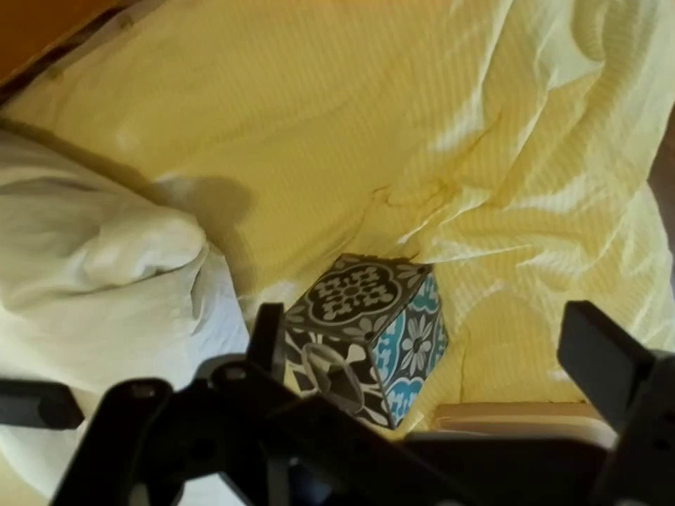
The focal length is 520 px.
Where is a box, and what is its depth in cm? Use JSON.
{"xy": [376, 329], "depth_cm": 44.9}
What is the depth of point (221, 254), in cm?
60.6
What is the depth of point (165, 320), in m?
0.506
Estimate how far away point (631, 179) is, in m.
0.457
